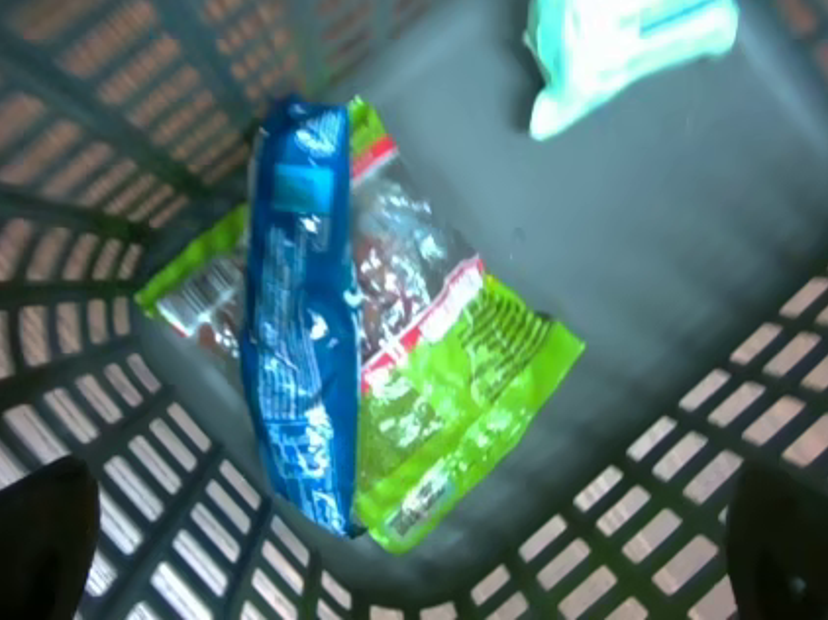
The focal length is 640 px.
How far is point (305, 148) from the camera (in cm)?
23.9
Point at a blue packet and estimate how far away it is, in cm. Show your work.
Location: (297, 344)
Edges: (299, 101), (299, 507)
Apparent size = 507 - 101 = 406 px
Actual size: about 16.7 cm
Depth = focal length * actual size / apparent size = 640 * 16.7 / 406 = 26.3 cm
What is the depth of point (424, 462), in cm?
30.4
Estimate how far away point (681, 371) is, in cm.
33.1
